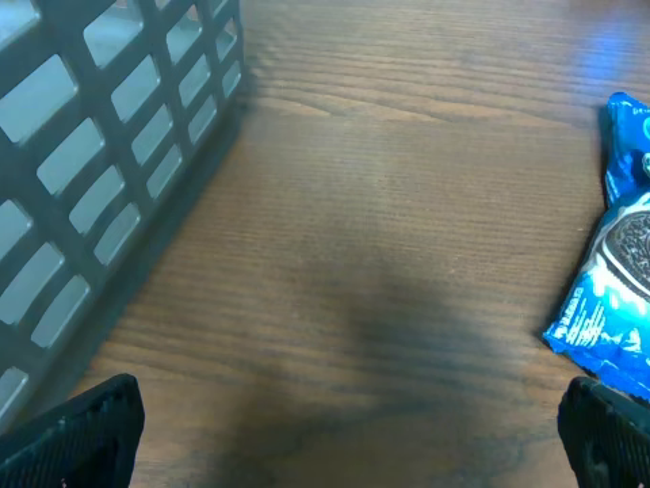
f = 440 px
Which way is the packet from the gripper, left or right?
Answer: right
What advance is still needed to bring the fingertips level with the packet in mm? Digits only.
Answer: 80
